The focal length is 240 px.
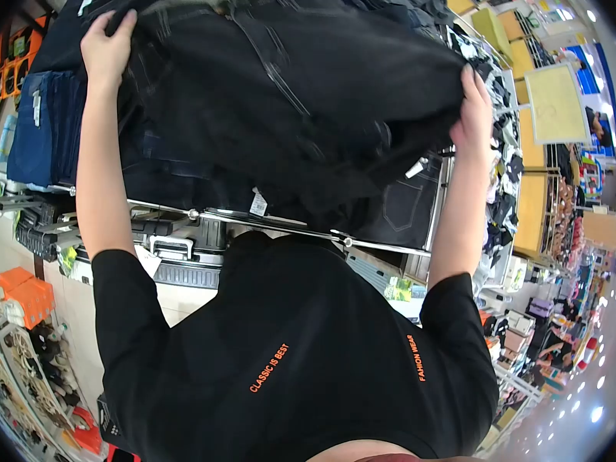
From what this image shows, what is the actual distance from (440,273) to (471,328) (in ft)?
0.42

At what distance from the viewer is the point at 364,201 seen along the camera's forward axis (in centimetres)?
66.1

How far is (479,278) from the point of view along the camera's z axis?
0.87 m

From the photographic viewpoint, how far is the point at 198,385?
0.518ft

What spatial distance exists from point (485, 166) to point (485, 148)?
2.7 centimetres

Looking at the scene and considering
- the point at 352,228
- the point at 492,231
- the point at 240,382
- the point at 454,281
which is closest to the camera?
the point at 240,382

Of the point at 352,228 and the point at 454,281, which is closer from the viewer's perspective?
the point at 454,281

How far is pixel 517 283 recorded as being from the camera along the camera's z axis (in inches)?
58.84

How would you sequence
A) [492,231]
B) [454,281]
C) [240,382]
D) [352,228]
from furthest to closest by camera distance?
[492,231], [352,228], [454,281], [240,382]

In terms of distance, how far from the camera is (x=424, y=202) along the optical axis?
2.357 ft

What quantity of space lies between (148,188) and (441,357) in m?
0.66

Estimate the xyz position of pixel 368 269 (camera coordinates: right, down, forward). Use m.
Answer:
(0.303, 0.193, 1.160)

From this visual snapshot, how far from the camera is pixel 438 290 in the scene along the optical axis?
13.46 inches

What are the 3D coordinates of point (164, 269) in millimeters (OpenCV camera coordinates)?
(-502, 137, 714)

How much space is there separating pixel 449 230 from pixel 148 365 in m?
0.43

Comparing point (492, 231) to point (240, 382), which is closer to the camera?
point (240, 382)

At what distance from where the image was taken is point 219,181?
0.53 m

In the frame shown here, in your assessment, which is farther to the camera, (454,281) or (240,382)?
(454,281)

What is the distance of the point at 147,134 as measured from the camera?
0.44 metres

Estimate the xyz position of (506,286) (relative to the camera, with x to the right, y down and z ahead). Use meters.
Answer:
(1.697, 0.472, 1.461)

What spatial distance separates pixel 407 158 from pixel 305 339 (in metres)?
0.35

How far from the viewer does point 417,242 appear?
74.9cm

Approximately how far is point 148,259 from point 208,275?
0.734 feet
